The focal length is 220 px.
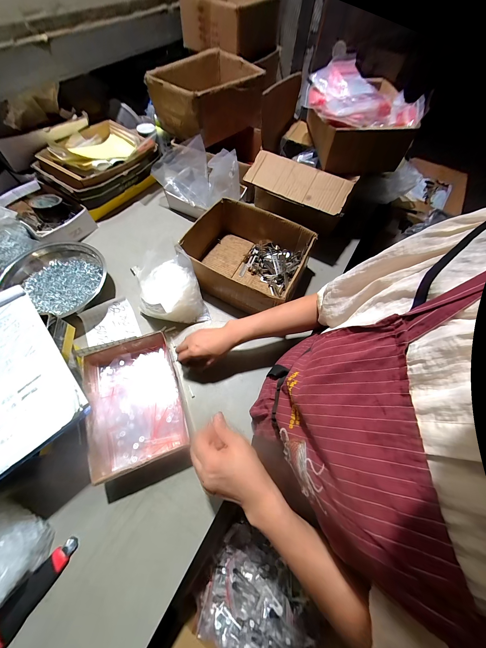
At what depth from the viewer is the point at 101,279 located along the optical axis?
614 mm

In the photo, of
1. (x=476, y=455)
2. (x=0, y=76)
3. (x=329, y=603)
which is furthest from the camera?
(x=0, y=76)

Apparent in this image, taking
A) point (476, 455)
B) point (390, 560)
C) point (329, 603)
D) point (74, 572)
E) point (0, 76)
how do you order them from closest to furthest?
point (476, 455), point (390, 560), point (329, 603), point (74, 572), point (0, 76)

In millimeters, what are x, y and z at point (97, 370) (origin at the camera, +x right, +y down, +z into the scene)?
(-323, 103, 485)

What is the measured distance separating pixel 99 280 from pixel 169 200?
370mm

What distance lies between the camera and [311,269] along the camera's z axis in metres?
0.708

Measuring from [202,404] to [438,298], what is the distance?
0.457m

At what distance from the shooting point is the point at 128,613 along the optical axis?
14.17 inches

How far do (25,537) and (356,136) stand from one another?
1.082 metres

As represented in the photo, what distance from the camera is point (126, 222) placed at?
73.7 centimetres

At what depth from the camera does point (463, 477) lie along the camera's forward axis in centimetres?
15.3

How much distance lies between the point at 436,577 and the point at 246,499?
0.197 metres

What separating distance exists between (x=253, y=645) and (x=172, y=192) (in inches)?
47.51

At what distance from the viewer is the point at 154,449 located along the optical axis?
439 millimetres

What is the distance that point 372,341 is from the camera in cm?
22.5

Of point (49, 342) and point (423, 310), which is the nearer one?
point (423, 310)

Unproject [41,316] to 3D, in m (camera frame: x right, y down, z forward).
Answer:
(-0.376, -0.013, 0.406)

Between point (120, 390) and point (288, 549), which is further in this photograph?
point (120, 390)

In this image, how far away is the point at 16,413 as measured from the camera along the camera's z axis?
33.8cm

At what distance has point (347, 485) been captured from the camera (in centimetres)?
20.4

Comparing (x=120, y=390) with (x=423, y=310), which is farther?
(x=120, y=390)

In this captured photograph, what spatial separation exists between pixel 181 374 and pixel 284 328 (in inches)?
10.59

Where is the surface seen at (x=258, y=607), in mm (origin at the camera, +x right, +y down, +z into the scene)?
(33, 612, 472)
